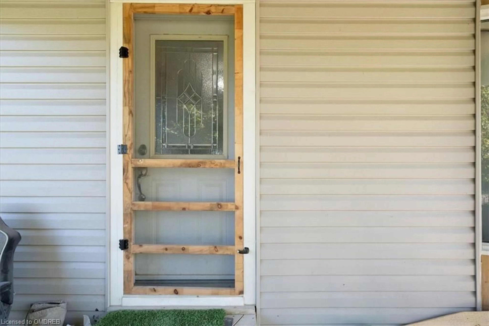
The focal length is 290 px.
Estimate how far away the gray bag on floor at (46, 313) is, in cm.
186.4
